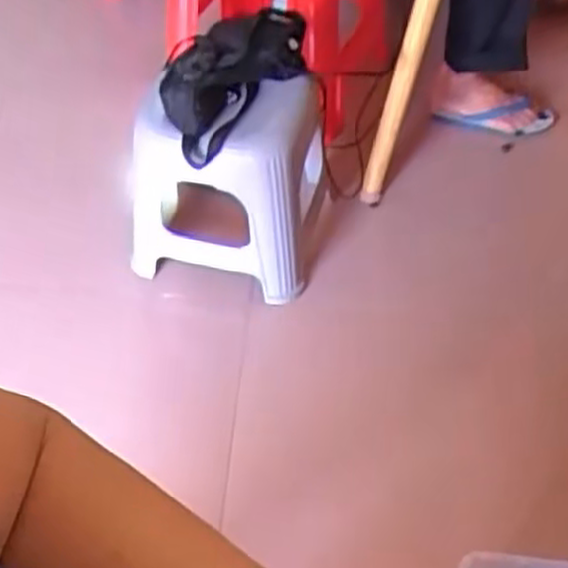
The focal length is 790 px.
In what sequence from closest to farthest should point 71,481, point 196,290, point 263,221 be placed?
point 71,481
point 263,221
point 196,290

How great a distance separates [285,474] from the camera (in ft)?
4.856

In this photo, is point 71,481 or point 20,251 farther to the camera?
point 20,251

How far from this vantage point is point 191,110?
1.115 meters

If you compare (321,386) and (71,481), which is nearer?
(71,481)

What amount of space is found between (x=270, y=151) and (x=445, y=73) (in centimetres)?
62.7

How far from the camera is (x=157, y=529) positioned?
0.324m

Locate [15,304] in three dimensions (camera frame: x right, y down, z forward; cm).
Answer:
(-54.1, 4.1, 156.0)

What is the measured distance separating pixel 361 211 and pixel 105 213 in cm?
47.3

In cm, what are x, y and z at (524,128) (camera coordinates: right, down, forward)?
(49.7, -32.1, 168.9)

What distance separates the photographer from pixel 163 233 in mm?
1320

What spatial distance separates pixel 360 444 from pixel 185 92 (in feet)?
2.333

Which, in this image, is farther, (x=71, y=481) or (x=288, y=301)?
(x=288, y=301)

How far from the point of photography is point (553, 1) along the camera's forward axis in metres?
1.800

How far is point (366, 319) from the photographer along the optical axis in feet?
4.680

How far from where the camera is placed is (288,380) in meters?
1.436

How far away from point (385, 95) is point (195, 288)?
0.483 m

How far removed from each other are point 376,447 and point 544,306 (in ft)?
1.342

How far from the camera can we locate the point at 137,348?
145.9 cm

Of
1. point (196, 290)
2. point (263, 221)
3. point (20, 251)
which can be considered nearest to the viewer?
point (263, 221)

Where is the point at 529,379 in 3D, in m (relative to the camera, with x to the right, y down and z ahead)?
(0.441, 0.173, 1.458)

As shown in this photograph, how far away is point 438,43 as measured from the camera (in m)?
1.450

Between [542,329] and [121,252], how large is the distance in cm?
78.0
